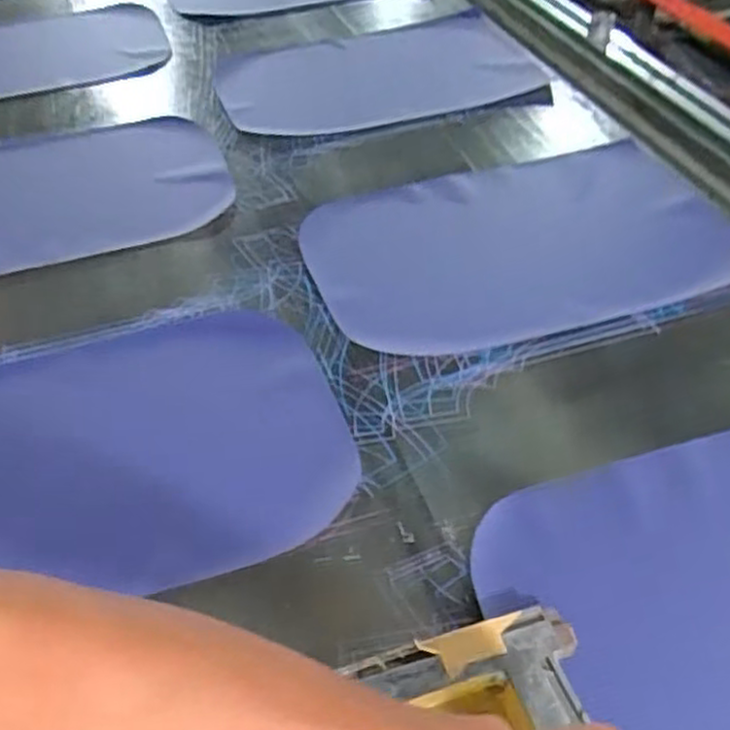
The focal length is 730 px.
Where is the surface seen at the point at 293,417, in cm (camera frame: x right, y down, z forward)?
(-7.1, 5.2, 70.6)

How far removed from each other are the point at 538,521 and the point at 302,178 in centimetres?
62.9

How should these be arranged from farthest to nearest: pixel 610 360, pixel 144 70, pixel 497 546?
pixel 144 70
pixel 610 360
pixel 497 546

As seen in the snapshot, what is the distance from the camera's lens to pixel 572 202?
3.319ft

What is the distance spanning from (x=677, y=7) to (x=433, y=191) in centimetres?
167.9

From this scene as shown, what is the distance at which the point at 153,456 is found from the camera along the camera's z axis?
0.69 metres

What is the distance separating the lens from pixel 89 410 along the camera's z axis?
71.4 centimetres

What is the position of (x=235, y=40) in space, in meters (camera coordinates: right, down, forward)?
(-0.231, -0.563, 1.334)

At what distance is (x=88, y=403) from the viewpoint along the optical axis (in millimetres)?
717

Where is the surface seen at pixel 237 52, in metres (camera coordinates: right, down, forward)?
(-0.227, -0.541, 1.332)

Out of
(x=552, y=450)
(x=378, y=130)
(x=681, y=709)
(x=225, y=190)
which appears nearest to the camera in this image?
(x=681, y=709)

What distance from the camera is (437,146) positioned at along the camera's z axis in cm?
111.6

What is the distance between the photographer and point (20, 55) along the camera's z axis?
1221 mm

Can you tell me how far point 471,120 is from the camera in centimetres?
115.1

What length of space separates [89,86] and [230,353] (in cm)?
65.6

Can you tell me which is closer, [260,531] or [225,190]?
[260,531]

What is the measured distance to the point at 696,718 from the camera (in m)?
0.52

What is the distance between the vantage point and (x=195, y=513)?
645 mm

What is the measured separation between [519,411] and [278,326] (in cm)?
26.5

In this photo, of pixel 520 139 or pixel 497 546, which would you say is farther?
pixel 520 139

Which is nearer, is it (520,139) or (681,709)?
(681,709)

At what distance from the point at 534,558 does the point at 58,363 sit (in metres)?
0.51

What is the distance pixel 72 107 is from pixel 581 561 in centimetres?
98.6
